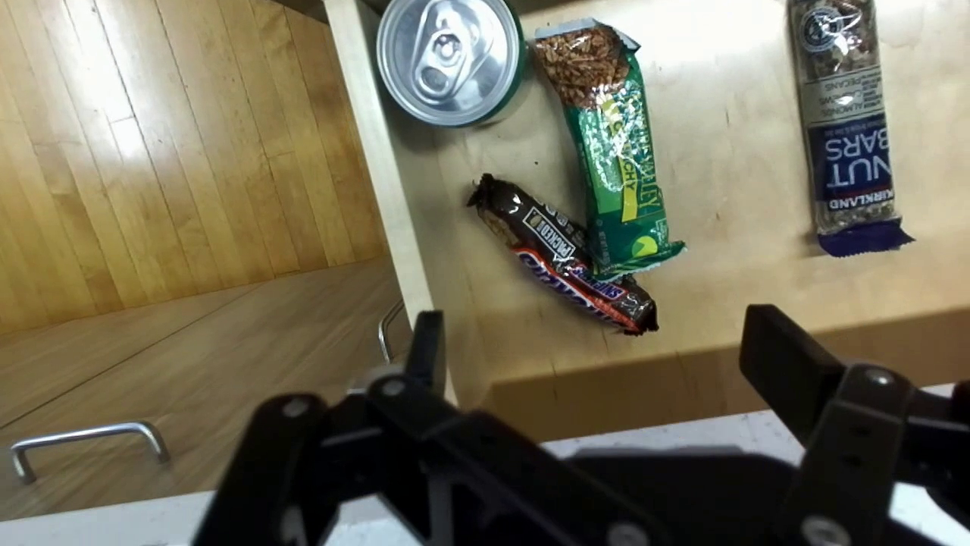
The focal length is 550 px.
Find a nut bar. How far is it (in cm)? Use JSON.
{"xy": [849, 136], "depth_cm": 27.8}
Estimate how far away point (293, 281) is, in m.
0.98
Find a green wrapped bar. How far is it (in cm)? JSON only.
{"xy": [625, 175], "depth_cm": 28.1}
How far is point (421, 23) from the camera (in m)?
0.21
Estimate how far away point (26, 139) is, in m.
1.10
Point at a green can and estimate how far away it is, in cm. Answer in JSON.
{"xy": [448, 57], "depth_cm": 20.8}
